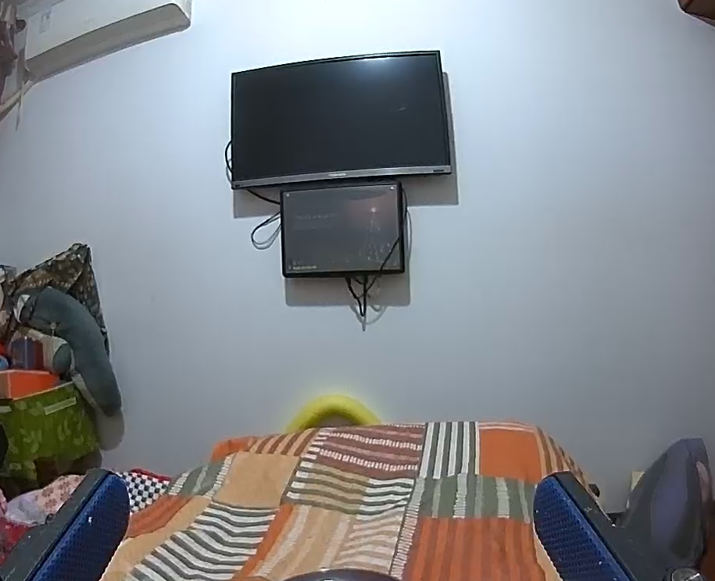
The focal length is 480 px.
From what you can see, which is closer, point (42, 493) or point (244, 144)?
point (42, 493)

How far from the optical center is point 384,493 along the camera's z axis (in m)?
0.718

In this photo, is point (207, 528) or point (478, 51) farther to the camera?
point (478, 51)

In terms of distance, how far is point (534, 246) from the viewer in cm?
151.7

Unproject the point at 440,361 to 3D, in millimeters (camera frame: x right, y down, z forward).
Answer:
(273, 232, 1564)

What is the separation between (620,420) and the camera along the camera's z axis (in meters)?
1.478

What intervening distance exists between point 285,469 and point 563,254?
117.1cm

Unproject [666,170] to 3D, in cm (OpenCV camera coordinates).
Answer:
(110.8, -45.8, 144.2)

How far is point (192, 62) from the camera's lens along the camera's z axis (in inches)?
65.82

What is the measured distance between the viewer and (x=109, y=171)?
1.725 m

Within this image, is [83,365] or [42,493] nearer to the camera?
[42,493]

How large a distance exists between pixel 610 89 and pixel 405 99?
29.97 inches

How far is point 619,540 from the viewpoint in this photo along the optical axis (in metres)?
0.079

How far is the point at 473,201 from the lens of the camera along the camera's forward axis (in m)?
1.542

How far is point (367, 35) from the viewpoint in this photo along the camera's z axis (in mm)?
1579

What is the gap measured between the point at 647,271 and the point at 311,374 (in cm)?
123.1

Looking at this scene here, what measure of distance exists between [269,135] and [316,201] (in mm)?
288

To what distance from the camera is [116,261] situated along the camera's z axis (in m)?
1.722

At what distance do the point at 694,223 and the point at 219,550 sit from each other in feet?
5.777

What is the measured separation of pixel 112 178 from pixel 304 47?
89.9 centimetres

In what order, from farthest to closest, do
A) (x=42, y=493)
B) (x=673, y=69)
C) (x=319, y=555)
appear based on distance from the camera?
(x=673, y=69) > (x=42, y=493) > (x=319, y=555)

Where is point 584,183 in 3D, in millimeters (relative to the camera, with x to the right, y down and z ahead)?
(767, -378, 1488)

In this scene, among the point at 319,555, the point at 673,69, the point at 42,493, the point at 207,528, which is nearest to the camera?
the point at 319,555
